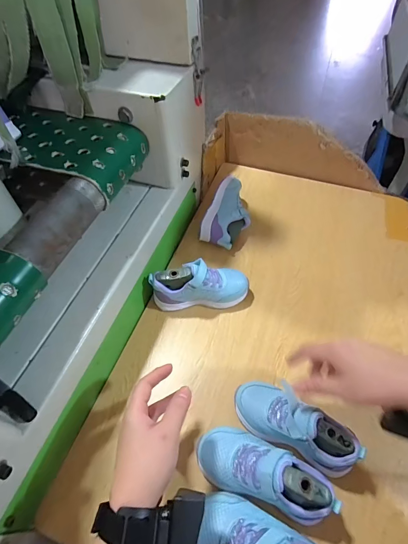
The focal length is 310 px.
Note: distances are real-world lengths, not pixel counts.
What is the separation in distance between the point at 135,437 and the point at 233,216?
0.454 meters

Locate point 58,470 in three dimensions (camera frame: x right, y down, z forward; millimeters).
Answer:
(-200, 273, 430)

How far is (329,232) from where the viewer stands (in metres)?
0.694

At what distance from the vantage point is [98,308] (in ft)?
1.437

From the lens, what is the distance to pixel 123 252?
0.491 meters

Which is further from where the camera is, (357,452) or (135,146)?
(135,146)

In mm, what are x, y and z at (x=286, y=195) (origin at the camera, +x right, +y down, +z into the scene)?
(199, -186, 760)

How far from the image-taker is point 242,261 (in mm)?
640

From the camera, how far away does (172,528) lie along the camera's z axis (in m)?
0.288

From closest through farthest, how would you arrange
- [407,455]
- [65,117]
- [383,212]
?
[407,455]
[65,117]
[383,212]

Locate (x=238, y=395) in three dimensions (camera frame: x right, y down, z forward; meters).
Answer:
(0.050, 0.181, 0.458)

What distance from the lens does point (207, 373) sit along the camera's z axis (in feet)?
1.683

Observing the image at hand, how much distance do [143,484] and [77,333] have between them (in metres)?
0.203

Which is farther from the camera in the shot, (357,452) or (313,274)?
(313,274)

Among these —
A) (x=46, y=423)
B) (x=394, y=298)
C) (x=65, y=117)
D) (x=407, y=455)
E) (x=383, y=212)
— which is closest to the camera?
(x=46, y=423)

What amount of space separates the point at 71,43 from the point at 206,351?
50.5 cm

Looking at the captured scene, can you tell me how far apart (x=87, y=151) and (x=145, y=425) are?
373 millimetres

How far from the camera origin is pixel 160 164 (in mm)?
550

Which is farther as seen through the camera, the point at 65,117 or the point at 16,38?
the point at 65,117

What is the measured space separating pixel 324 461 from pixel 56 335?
37.8 centimetres

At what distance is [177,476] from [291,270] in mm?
409

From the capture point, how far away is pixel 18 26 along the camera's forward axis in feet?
1.297

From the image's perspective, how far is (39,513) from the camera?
40.3 cm
